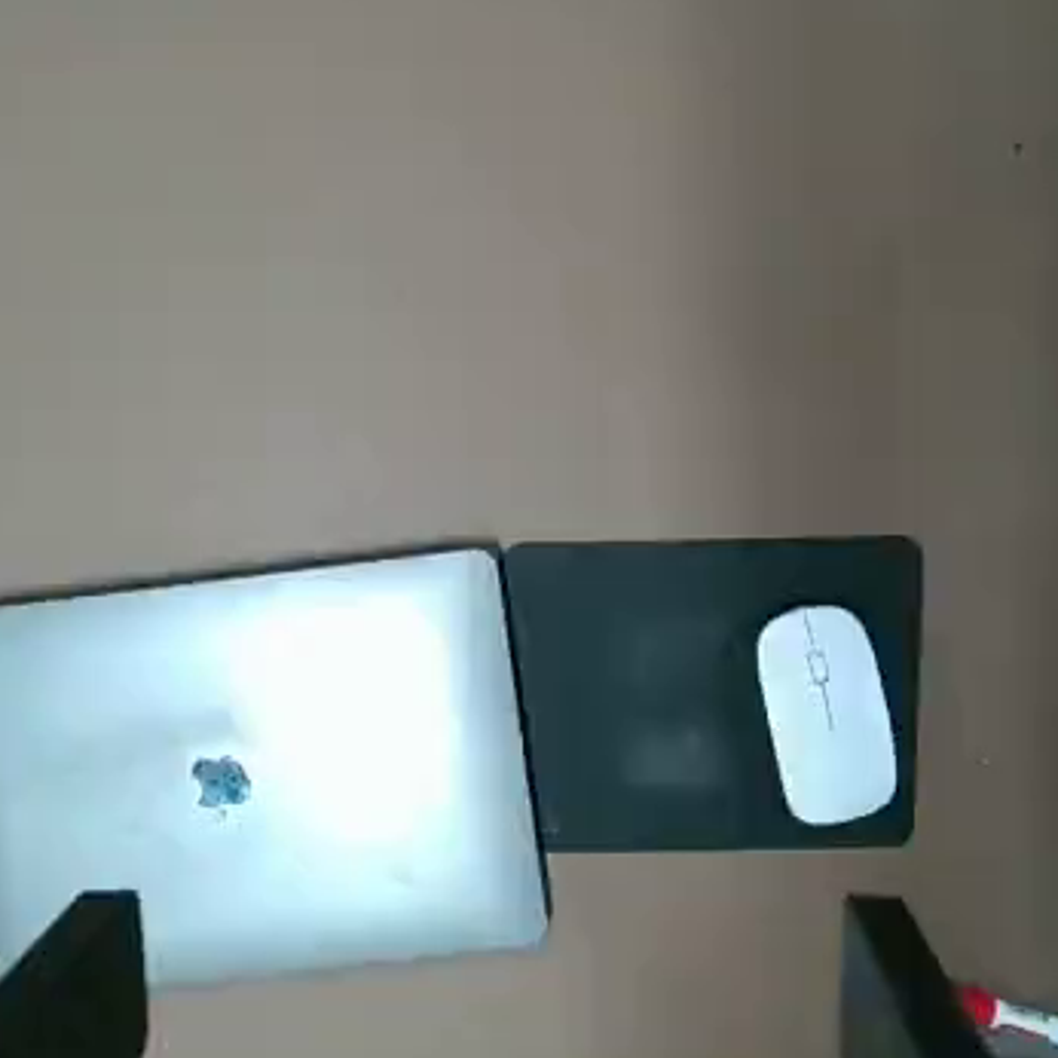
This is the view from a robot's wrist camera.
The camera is 58.0 cm above the table.
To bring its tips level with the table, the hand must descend 43.5 cm.
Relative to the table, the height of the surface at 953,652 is 0.0 cm.
